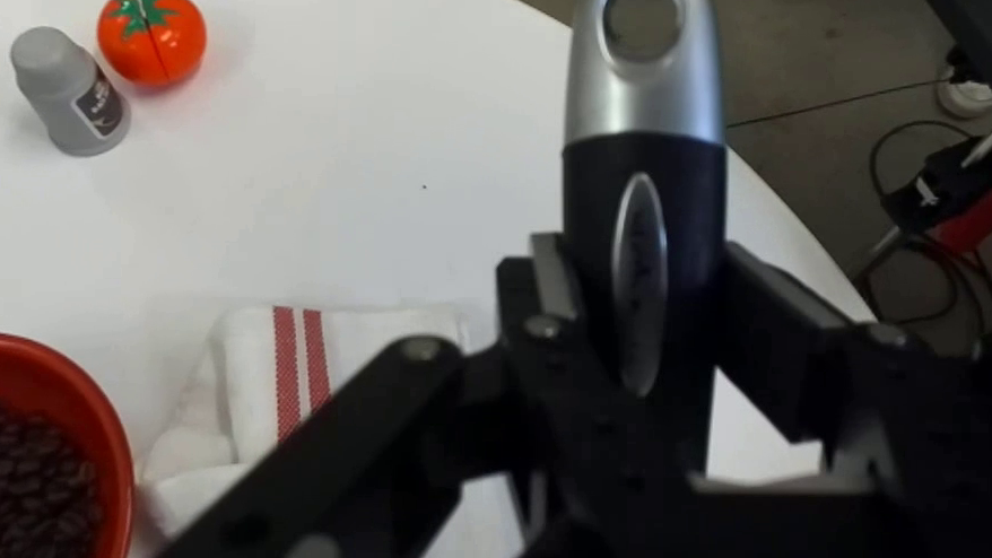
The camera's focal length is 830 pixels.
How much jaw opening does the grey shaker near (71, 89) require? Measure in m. About 0.039 m.
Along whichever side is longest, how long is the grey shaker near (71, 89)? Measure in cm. About 7.7 cm.
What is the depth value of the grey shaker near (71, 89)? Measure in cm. About 42.6 cm.
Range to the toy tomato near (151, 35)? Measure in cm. About 45.9 cm.
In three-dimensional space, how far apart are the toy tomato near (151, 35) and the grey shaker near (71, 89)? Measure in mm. About 55 mm.
